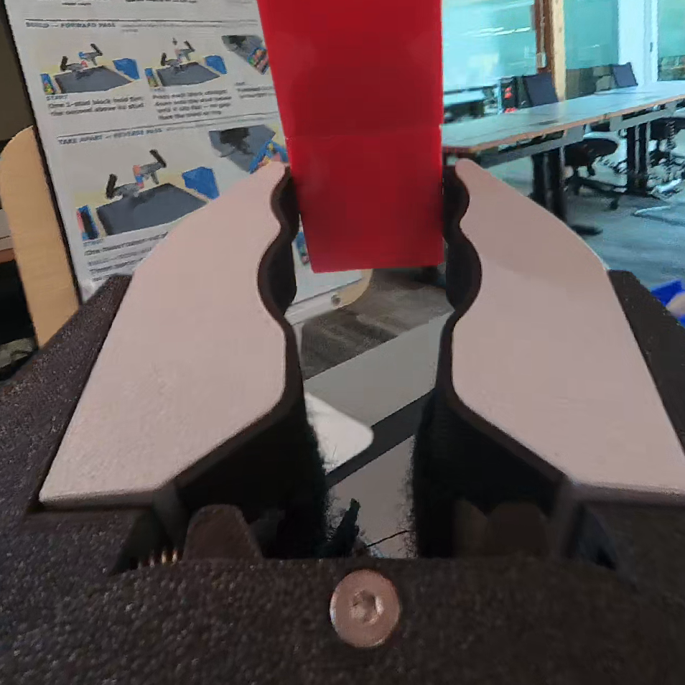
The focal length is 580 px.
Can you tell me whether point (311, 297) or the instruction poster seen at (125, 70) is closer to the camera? The instruction poster seen at (125, 70)
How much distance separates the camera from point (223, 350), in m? Roughly 0.083 meters
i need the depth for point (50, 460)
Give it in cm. Roughly 7.3 centimeters
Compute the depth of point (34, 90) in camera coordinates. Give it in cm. Roughly 45.2 centimeters
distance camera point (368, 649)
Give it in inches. Roughly 2.2 inches
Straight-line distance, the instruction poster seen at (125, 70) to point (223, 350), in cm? Roughly 51.2 centimeters
